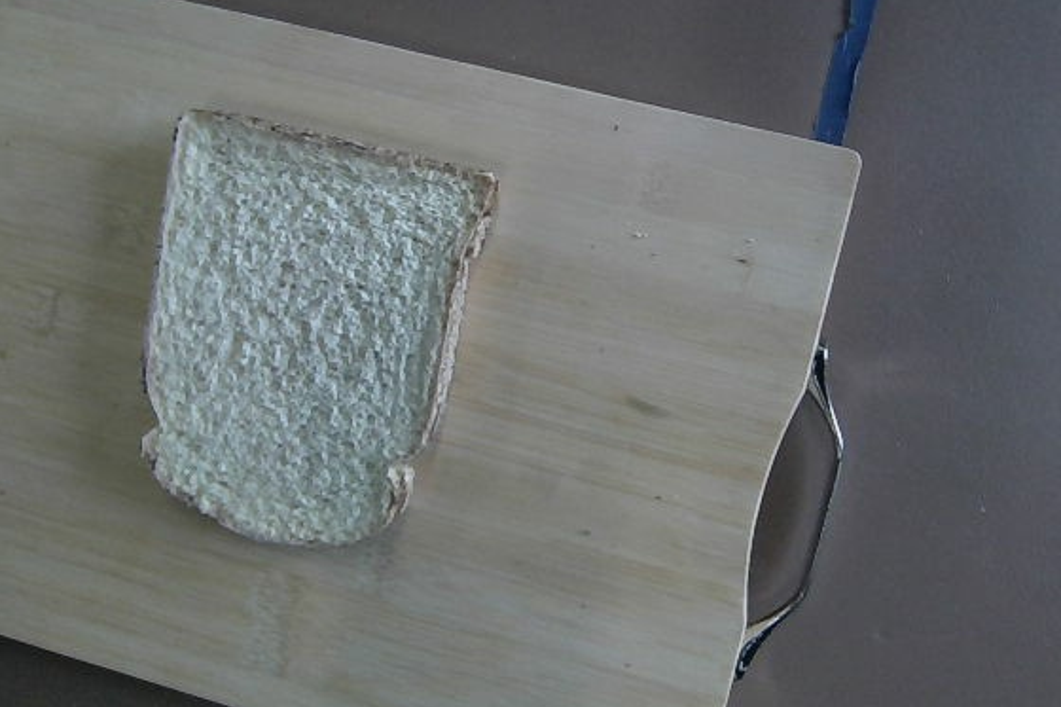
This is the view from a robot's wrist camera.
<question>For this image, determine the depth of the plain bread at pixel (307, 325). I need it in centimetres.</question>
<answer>Around 30.0 cm.</answer>
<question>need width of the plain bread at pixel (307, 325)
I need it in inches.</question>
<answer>It measures about 4.2 in.</answer>
